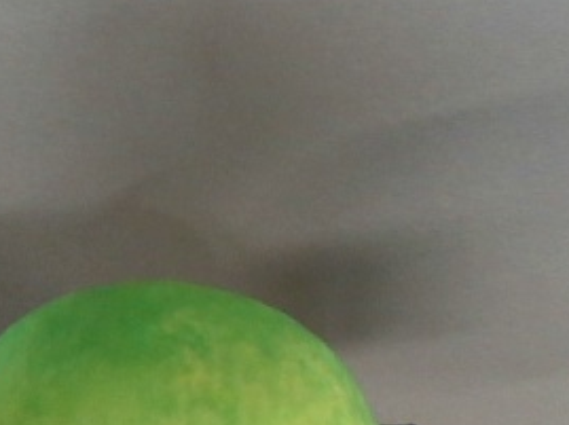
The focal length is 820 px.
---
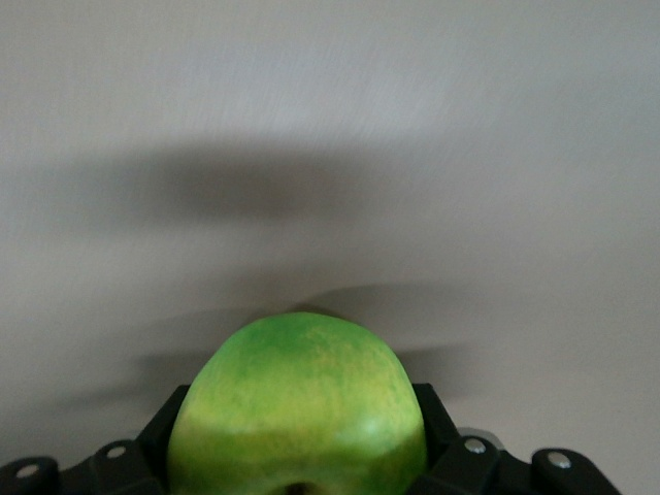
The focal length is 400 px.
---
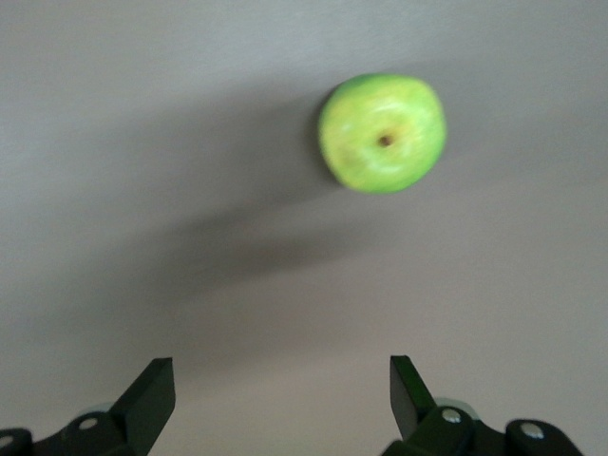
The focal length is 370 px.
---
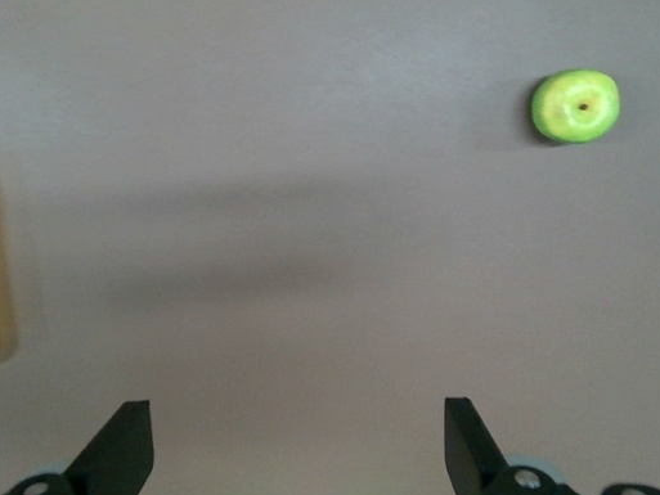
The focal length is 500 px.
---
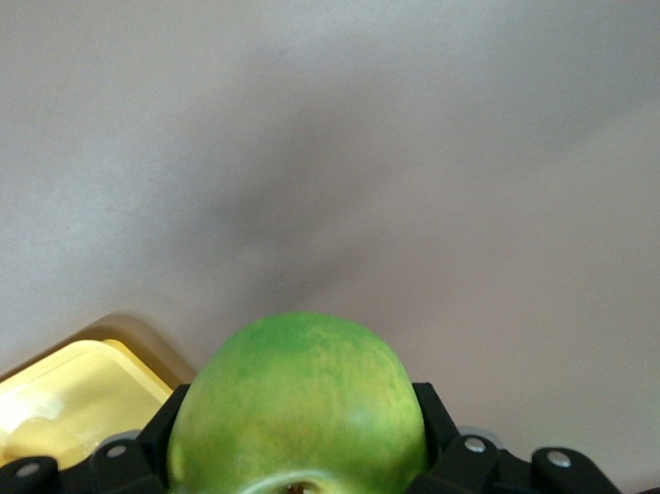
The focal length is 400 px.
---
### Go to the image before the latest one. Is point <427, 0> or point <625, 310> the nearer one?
Point <427, 0> is closer to the camera.

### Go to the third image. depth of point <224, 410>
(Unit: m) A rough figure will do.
0.39 m.

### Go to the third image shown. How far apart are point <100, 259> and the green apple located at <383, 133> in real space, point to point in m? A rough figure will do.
Around 0.26 m.

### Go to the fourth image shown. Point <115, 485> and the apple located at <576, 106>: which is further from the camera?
The apple located at <576, 106> is deeper.

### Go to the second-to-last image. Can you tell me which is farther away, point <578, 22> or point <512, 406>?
Point <512, 406> is the more distant one.

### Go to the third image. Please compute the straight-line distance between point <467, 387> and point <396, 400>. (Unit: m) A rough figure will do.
approx 0.30 m

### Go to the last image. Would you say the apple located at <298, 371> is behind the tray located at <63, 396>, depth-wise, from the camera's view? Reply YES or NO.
NO

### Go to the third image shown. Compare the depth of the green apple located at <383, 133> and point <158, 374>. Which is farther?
The more distant is the green apple located at <383, 133>.

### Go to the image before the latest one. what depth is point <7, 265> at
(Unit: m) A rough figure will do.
Depth: 0.62 m.

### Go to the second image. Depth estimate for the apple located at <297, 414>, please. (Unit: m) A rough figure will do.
Around 0.10 m.

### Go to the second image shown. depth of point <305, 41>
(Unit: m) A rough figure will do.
Its depth is about 0.14 m.

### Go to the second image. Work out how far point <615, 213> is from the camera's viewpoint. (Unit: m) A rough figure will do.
Somewhere near 0.16 m.

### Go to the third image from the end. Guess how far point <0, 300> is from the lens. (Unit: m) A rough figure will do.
Estimated at 0.33 m.

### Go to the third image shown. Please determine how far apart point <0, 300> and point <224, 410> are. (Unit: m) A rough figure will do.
About 0.24 m, straight-line.

